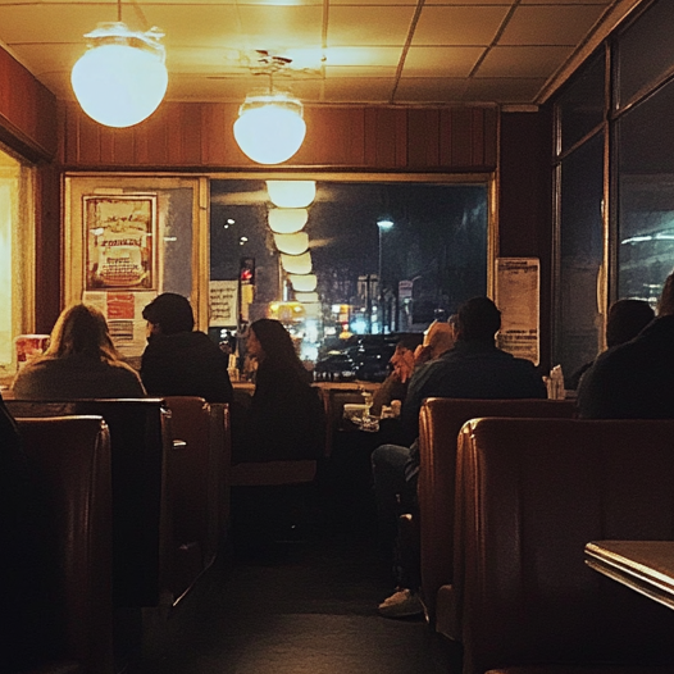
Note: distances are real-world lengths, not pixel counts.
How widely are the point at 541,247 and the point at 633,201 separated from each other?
1912 millimetres

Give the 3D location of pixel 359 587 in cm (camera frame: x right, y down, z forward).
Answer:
(10, 118, 698)

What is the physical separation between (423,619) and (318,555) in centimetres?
210

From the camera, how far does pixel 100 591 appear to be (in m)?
3.69

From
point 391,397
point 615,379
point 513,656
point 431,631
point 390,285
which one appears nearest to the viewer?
point 513,656

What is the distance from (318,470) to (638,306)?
3.97 meters

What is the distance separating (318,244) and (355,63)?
2151mm

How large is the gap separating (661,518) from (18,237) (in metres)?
7.28

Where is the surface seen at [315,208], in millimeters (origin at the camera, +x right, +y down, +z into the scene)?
(-156, -944, 10828)

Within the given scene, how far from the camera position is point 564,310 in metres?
10.2

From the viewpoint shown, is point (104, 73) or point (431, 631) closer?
point (431, 631)

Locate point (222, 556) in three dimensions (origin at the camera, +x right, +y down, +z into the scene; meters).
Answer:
(-0.58, 1.10, 7.40)

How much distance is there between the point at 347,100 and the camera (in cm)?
1028

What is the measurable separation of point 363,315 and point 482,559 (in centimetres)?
780

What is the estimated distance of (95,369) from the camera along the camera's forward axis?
234 inches

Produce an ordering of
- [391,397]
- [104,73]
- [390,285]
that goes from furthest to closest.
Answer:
[390,285]
[391,397]
[104,73]

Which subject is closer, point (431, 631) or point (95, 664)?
point (95, 664)

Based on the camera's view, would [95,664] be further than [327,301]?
No

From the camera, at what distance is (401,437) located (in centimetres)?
689

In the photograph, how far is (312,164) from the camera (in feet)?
34.1

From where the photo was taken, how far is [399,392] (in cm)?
853

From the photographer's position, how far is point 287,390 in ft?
27.3

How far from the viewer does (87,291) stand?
10451mm
